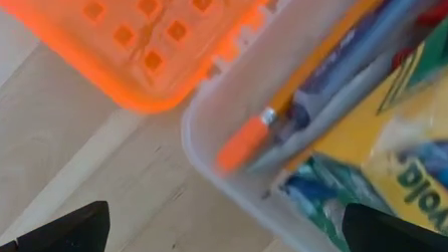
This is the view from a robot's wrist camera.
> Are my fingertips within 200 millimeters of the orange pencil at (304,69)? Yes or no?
yes
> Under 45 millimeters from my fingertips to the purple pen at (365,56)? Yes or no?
no
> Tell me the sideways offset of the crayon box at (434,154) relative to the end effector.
right: 62 millimeters
